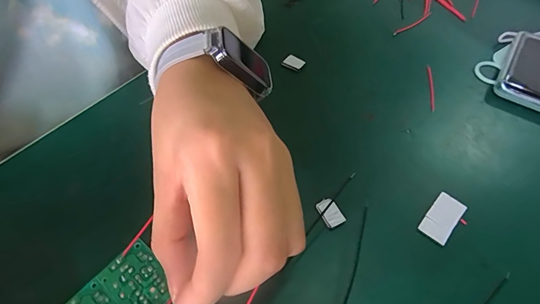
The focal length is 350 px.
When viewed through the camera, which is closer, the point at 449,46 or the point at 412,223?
the point at 412,223

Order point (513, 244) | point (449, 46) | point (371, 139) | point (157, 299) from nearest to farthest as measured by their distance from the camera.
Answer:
point (157, 299) → point (513, 244) → point (371, 139) → point (449, 46)

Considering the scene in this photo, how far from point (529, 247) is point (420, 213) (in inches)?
2.20

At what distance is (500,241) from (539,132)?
94 mm

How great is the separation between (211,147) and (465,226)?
0.155 m

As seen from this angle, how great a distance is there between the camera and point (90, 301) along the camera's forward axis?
163 millimetres

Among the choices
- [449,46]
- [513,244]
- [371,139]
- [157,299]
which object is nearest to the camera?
[157,299]

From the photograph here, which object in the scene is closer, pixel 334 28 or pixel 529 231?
pixel 529 231

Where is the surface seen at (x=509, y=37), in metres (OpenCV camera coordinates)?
(0.190, -0.091, 0.276)

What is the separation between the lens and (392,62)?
0.904 ft

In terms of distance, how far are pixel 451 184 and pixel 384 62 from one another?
11.6cm

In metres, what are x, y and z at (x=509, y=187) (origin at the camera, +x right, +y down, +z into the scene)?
(0.145, 0.021, 0.211)

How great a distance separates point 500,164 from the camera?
0.721 ft

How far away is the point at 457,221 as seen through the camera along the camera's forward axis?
0.650 ft

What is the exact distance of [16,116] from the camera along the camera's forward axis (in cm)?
26.7

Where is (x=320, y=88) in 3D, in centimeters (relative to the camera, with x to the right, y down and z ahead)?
(3.9, -4.9, 26.7)

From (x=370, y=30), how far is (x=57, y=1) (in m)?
0.239

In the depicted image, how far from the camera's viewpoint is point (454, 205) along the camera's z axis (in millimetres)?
203

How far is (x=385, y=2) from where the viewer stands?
31.8 centimetres

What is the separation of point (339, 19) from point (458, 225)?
0.201 metres

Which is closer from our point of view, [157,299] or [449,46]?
[157,299]

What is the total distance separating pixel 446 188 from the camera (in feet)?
0.685

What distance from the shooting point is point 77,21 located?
24.1cm
